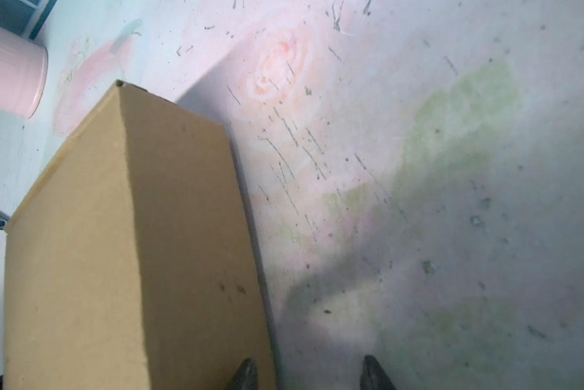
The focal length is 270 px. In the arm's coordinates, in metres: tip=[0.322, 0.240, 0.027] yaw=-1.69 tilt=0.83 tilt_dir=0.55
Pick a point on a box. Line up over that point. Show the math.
Box: pixel (135, 317)
Spot straight below the gripper: (323, 359)
Offset right in the image: about -0.033 m
Offset up in the image: about 0.020 m
Image right, in the arm's axes = (cos(yaw), sin(yaw)) = (cos(-1.69), sin(-1.69)) = (-0.119, -0.993)
Image up, in the arm's axes = (-sin(yaw), cos(yaw)) = (0.993, -0.119)
Move = offset right * image right + offset up * image up = -0.033 * (-0.119, -0.993) + 0.020 * (0.993, -0.119) = (0.024, 0.030) m
Goal = tip + move = (0.322, 0.240) + (0.024, 0.030) = (0.346, 0.270) m
Length of the move = sqrt(0.024^2 + 0.030^2) = 0.038 m
Lined up before the move (within 0.02 m)? 0.038 >= 0.02, so no
